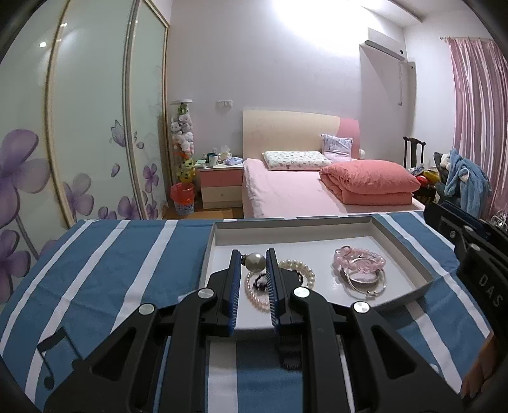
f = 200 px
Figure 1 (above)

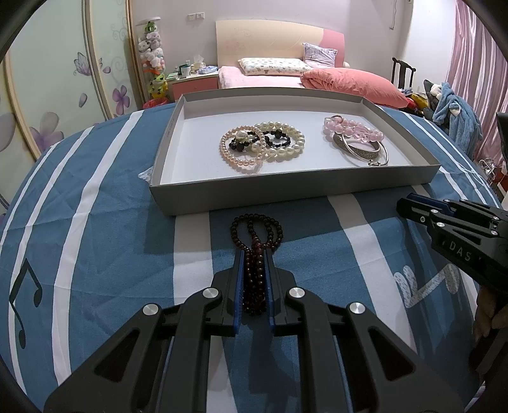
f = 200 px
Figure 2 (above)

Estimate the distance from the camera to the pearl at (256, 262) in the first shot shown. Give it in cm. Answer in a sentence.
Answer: The pearl at (256, 262) in the first shot shown is at a depth of 12.2 centimetres.
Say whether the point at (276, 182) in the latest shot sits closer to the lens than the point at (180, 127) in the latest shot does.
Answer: Yep
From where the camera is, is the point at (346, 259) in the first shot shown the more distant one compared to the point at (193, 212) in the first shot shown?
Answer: Nope
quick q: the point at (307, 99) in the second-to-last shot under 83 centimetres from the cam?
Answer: Nope
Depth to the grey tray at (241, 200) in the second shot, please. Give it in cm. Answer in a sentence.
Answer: Looking through the camera, the grey tray at (241, 200) in the second shot is about 14.6 centimetres away.
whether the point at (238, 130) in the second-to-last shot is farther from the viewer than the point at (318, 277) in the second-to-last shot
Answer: Yep
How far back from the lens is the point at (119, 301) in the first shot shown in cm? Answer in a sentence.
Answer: The z-distance from the camera to the point at (119, 301) in the first shot shown is 19.9 centimetres.
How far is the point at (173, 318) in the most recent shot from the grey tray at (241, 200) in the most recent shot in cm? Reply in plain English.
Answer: Straight-line distance, the point at (173, 318) in the most recent shot to the grey tray at (241, 200) in the most recent shot: 9.7 centimetres.
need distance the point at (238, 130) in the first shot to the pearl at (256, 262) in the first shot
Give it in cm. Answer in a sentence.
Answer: The Euclidean distance from the point at (238, 130) in the first shot to the pearl at (256, 262) in the first shot measures 215.0 centimetres.
